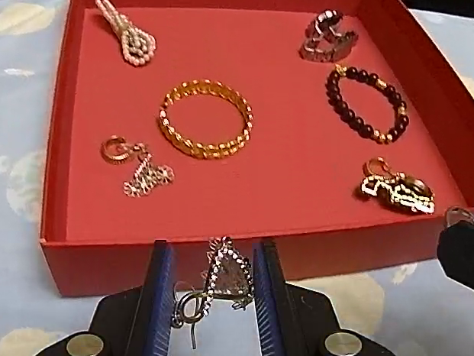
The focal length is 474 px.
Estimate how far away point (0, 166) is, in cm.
24.6
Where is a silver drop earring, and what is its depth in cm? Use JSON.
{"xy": [225, 277], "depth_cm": 13.1}
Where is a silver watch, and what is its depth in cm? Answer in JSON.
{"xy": [327, 37], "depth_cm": 36.0}
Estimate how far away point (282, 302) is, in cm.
9.6
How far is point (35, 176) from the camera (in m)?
0.24
